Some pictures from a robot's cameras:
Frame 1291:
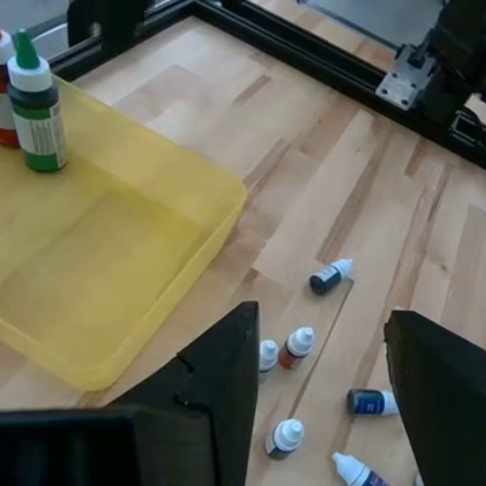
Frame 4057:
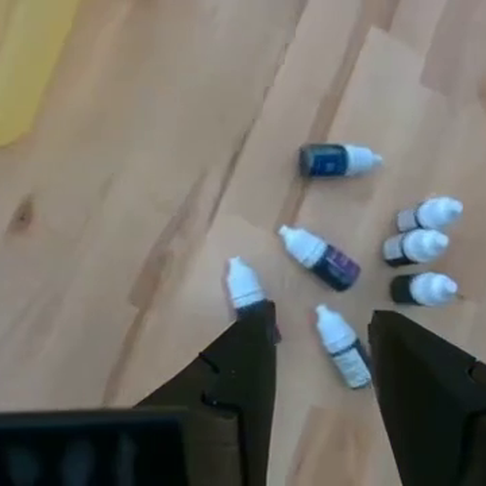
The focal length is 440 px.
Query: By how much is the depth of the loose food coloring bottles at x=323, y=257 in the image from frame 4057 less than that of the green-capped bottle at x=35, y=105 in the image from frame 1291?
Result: 3.8 inches
